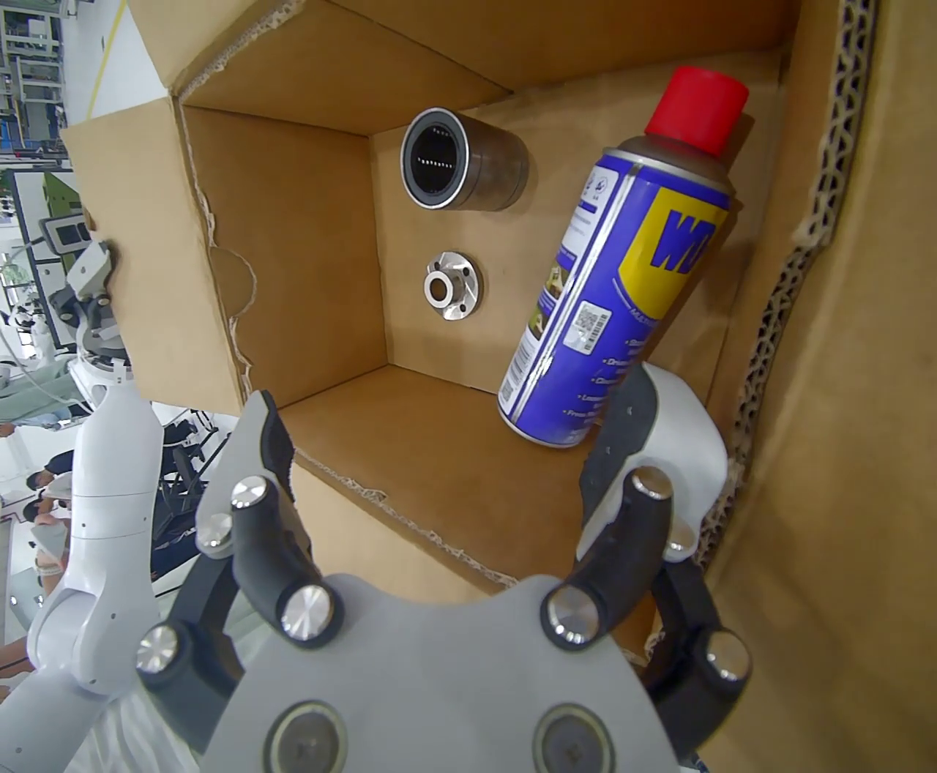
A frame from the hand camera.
After a quarter turn clockwise, is the flange near 452,286 above or below the spray can near 630,271?

above

If the picture were rotated 90 degrees to the left, would the spray can near 630,271 sit above or below the flange near 452,286?

above

If a portrait-mode effect kept the foreground crisp and blurred the background, which of the spray can near 630,271 or the flange near 452,286 would end up sharper?

the spray can

